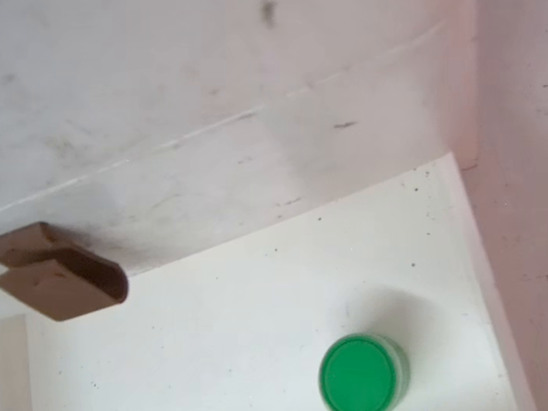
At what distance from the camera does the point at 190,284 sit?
0.941 ft

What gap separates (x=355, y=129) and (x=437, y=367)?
0.138 m

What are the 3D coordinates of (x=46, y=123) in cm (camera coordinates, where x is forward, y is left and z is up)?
(11.4, 4.1, 1.5)

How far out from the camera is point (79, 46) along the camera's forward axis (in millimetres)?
95

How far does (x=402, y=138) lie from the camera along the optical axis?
0.513 feet

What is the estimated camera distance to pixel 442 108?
14.5 cm

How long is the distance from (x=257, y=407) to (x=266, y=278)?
0.189 ft

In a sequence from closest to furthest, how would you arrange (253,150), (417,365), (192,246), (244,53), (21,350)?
(244,53) → (253,150) → (192,246) → (417,365) → (21,350)

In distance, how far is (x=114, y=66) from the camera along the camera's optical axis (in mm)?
100

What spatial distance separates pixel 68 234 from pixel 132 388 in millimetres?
143

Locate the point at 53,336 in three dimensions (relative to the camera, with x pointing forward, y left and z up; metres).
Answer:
(0.312, 0.110, -0.064)

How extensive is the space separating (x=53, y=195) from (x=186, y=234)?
52mm

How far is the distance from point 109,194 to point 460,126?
0.106 metres

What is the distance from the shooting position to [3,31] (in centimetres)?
9.1

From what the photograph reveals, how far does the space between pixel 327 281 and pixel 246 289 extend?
0.042 meters

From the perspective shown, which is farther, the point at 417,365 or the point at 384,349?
the point at 417,365

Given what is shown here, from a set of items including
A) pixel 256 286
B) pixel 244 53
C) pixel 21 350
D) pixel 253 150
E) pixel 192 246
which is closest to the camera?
pixel 244 53

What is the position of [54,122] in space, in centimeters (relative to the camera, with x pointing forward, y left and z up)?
(11.4, 4.0, 1.5)

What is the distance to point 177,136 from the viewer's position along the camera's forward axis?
0.128 m

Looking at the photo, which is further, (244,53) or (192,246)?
(192,246)

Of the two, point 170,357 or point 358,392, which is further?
point 170,357

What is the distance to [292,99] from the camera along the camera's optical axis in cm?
12.1

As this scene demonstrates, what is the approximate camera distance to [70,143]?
0.122 metres
